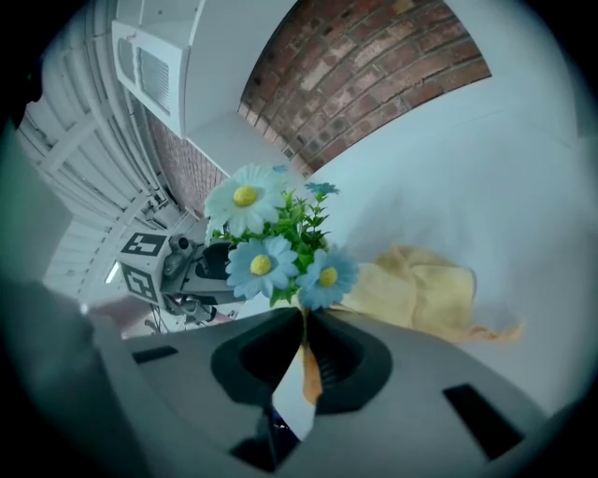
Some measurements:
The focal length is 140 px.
### Not the pixel distance, the real one: how far is the spot at column 252, row 162 from the spot at column 360, row 121? Answer in a sentence.
Between the spot at column 252, row 162 and the spot at column 360, row 121, the distance is 395 mm.

### Give me the range from the camera to the spot at column 252, row 162. Answer in a sentence.
The camera is separated from the spot at column 252, row 162 by 457 mm.

### Camera-to-spot at column 189, row 157 range? Answer in a sentence.
As far as I can tell, the spot at column 189, row 157 is 989 mm from the camera.

### Can you tell me whether the spot at column 360, row 121 or the spot at column 217, row 171 is closer to the camera? Answer in a sentence.
Of the two, the spot at column 360, row 121 and the spot at column 217, row 171, the one nearest the camera is the spot at column 360, row 121.

### So how far away from us is the spot at column 259, row 125 in this picture? Answer in a sentence.
The distance from the camera to the spot at column 259, row 125 comes out to 531 mm.

### How far is the spot at column 274, row 140 from where the picture was taken? Answer in a sentence.
The depth of the spot at column 274, row 140 is 572 mm.

### Work out how far the spot at column 214, row 179 is from the camera's viewpoint. Answer in a sentence.
In this image, the depth of the spot at column 214, row 179 is roughly 1108 mm.

